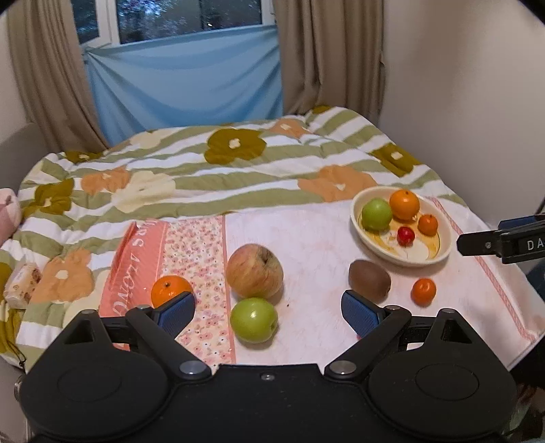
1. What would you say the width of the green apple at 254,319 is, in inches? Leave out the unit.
2.1
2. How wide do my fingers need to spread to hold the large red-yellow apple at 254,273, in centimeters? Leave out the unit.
7.0
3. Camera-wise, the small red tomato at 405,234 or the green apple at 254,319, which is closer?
green apple
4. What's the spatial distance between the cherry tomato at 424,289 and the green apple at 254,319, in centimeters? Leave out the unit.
23.5
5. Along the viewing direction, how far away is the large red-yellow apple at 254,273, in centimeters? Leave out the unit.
29.2
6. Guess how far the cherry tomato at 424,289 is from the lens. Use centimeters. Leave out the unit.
30.0
